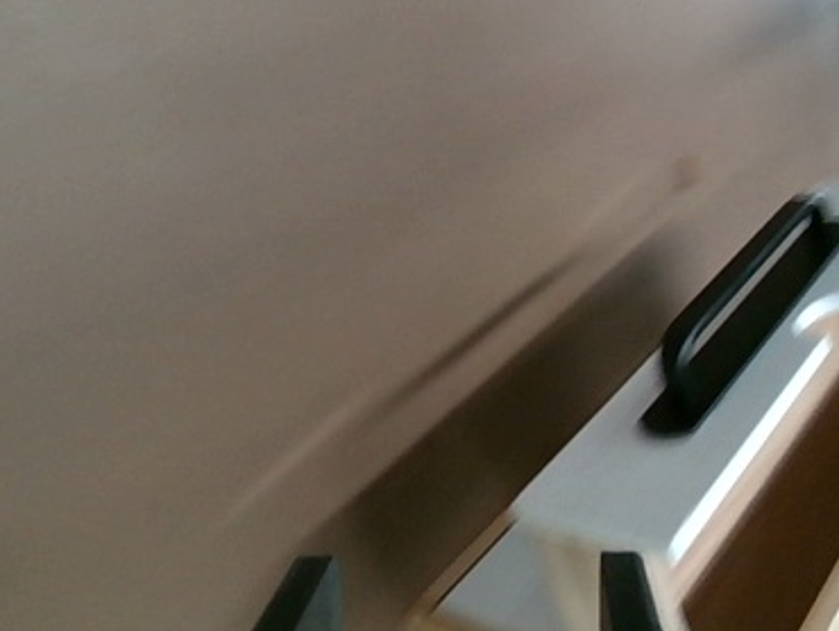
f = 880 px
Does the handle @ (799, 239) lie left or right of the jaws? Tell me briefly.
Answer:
Right, no doubt.
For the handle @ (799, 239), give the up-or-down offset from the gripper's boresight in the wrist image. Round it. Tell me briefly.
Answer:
The handle @ (799, 239) is 0.05 metres up.
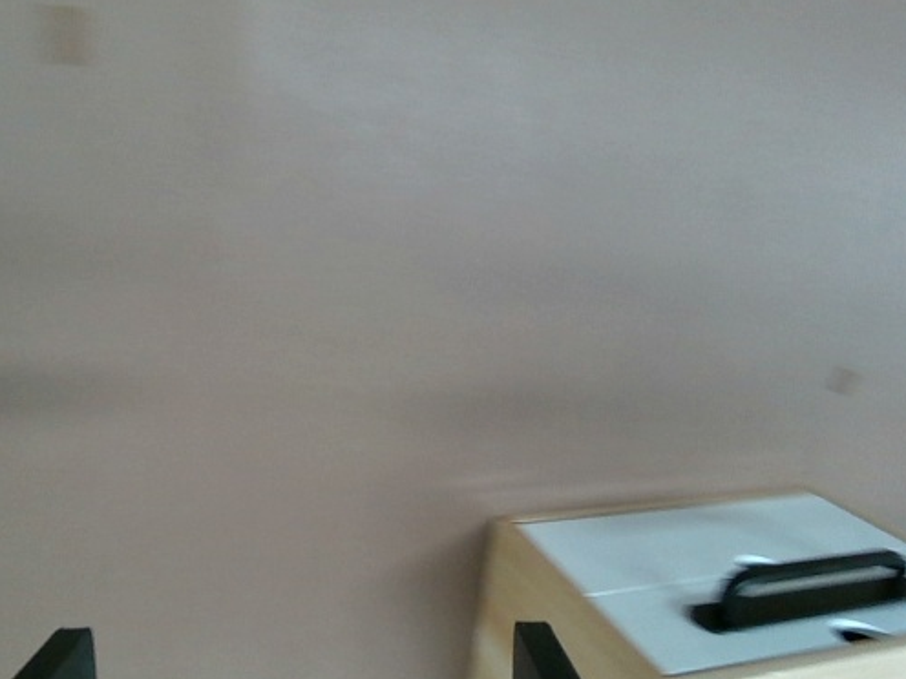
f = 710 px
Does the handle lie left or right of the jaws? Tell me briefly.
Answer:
Right, no doubt.
